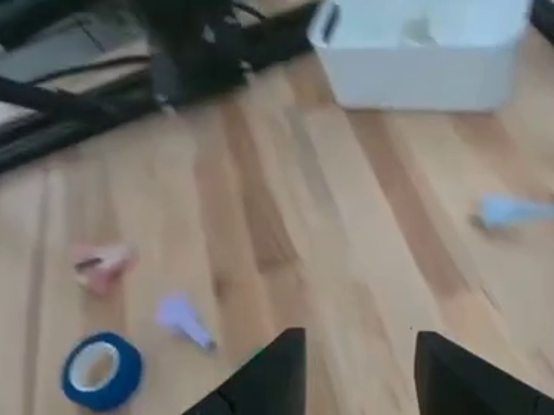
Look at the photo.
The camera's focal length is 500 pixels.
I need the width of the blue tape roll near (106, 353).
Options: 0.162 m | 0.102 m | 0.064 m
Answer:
0.064 m
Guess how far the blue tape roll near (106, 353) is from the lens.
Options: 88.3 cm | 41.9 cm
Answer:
41.9 cm
